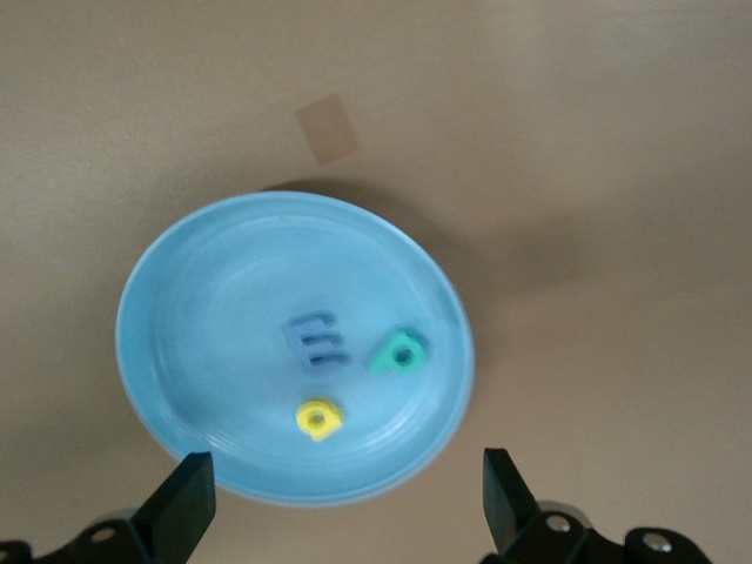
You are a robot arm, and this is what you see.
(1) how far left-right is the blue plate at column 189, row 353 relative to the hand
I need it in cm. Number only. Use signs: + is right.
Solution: -10.3
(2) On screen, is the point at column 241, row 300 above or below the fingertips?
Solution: Above.
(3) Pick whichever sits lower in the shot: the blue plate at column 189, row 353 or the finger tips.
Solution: The finger tips.
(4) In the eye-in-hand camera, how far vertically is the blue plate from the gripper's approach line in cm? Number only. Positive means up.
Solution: 1.3
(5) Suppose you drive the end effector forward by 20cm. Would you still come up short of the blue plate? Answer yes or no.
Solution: No.
